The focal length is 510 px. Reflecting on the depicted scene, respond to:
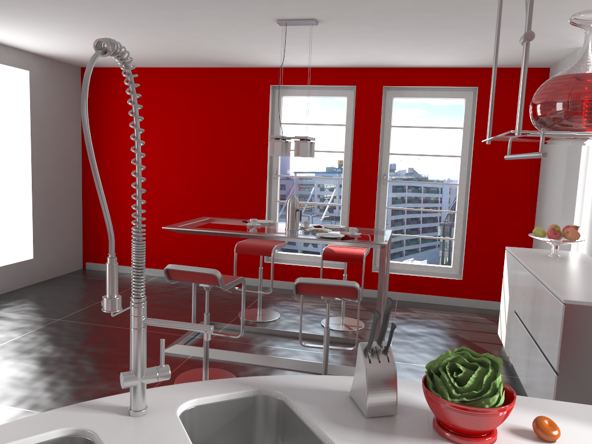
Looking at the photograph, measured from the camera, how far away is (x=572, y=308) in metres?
2.70

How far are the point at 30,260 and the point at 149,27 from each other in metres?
3.16

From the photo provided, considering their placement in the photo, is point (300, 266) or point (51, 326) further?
point (300, 266)

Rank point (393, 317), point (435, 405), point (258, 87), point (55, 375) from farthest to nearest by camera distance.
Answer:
point (258, 87)
point (393, 317)
point (55, 375)
point (435, 405)

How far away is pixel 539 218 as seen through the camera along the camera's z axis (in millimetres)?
5312

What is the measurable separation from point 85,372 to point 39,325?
1.23 metres

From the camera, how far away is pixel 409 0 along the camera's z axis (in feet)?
10.8

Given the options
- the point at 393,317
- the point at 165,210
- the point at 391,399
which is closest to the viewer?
the point at 391,399

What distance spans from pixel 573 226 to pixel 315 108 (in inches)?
122

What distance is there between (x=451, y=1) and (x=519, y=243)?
3.13 meters

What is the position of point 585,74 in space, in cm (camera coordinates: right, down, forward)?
(60, -31, 107)

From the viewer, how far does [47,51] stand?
555 cm

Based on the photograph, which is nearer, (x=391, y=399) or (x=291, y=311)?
(x=391, y=399)

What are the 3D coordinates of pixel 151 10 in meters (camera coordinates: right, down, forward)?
(-1.06, -1.56, 3.78)

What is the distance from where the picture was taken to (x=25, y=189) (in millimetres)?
5821

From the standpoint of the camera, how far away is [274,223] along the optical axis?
442 centimetres

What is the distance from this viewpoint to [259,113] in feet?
19.8

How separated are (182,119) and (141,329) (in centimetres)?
528

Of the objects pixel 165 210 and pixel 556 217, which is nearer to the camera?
pixel 556 217

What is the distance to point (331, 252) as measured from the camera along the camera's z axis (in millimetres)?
4710

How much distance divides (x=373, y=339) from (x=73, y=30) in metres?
4.33

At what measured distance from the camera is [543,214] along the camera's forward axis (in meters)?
5.13

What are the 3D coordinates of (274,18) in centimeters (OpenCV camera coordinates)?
(-16, -153, 386)
